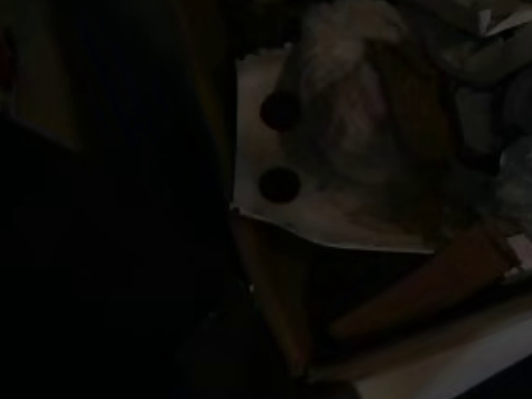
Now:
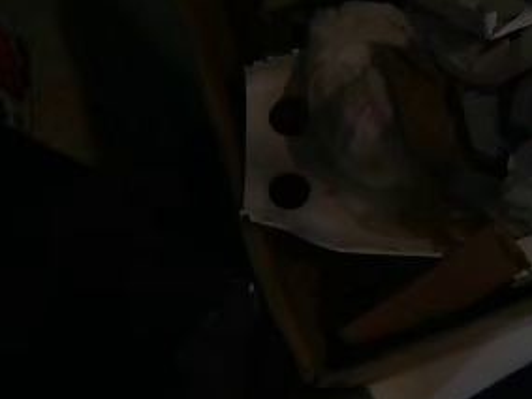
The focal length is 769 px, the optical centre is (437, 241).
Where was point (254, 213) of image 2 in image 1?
[244, 207]
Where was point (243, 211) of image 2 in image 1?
[233, 204]
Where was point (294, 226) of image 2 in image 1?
[283, 221]
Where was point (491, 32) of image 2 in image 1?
[485, 30]
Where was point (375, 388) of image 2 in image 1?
[362, 385]
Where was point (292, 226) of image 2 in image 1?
[282, 221]
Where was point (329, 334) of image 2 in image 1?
[318, 329]
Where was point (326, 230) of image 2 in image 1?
[316, 225]
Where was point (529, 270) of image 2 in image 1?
[519, 267]
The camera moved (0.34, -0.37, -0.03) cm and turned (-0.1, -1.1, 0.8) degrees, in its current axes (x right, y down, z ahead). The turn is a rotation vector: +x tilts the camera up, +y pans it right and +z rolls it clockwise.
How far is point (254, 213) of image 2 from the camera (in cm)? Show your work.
Match in image 1: (244, 207)
Lens distortion: small
With the camera's turn undone = (244, 207) rotated by (0.1, 1.1, -0.8) degrees = (259, 208)
Shift in x = 259 - 254 = 5 px, too small to triangulate
Depth by eye: about 53.1 cm
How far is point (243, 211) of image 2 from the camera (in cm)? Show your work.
Match in image 1: (233, 204)
Lens distortion: small
With the camera's turn undone = (233, 204) rotated by (0.1, 1.1, -0.8) degrees = (248, 206)
Shift in x = 248 - 243 = 5 px, too small to triangulate
Depth by eye: about 53.0 cm
